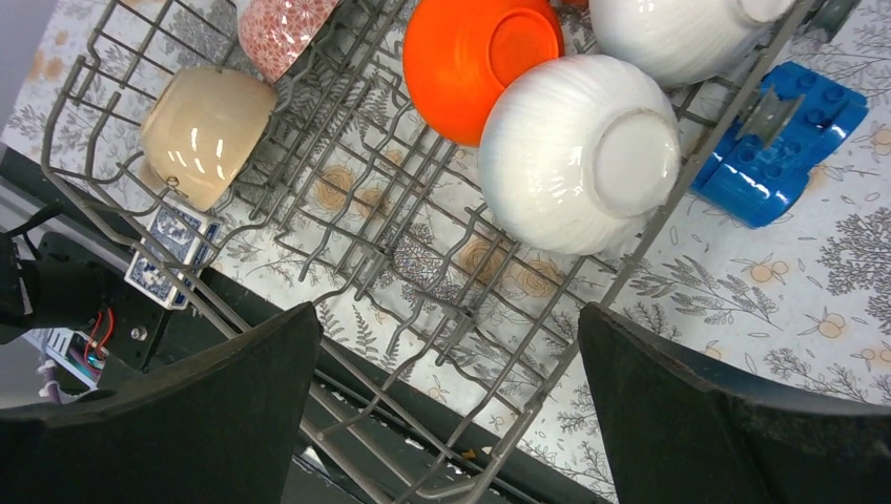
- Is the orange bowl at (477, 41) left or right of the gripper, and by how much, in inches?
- right: 0.6 inches
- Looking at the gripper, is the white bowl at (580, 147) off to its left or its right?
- right
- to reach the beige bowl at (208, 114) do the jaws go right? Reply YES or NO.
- NO
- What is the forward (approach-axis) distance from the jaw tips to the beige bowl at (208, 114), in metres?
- 0.198 metres
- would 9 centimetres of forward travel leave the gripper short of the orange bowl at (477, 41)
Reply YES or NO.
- YES
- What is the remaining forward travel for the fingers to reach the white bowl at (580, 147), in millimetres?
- 100 millimetres
